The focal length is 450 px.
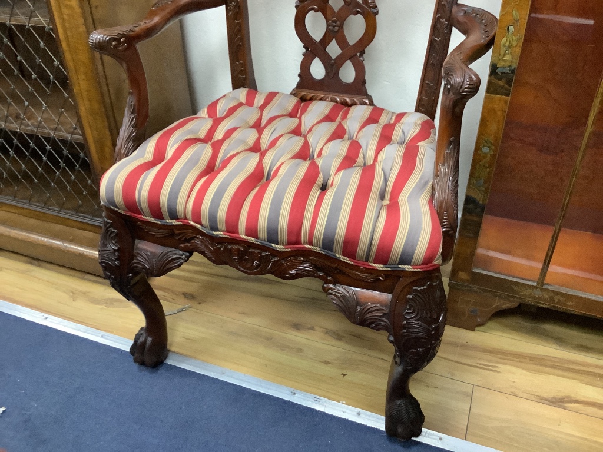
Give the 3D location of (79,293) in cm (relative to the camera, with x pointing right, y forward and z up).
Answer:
(-61, 124, -19)

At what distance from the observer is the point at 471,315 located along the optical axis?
3.66 feet

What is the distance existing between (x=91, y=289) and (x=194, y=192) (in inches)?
27.9

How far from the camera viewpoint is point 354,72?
1.33 metres

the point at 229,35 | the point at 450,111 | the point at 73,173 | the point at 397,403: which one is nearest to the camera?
the point at 450,111

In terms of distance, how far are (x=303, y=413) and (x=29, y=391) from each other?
599mm

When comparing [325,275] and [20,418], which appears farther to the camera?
[20,418]

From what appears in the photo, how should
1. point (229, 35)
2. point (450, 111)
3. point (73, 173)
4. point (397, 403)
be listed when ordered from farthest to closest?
1. point (73, 173)
2. point (229, 35)
3. point (397, 403)
4. point (450, 111)

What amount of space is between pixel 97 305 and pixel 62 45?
645 millimetres

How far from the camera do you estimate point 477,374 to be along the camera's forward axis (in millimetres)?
1019

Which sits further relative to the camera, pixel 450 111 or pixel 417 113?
pixel 417 113

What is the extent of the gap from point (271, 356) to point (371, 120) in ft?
1.91

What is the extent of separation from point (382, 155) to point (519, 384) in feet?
2.01

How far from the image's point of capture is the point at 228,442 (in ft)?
2.88

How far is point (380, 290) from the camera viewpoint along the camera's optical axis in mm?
716

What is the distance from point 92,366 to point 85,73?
671 mm

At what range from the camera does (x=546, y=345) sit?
1093 mm

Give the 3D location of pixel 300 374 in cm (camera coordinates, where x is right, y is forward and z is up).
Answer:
(0, 102, -34)

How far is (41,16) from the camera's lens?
1.04m

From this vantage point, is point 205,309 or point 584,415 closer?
point 584,415

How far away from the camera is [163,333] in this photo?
1.02 meters

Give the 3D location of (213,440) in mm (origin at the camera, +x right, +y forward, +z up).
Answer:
(-172, 881, -419)

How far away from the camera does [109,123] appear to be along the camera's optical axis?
3.58ft
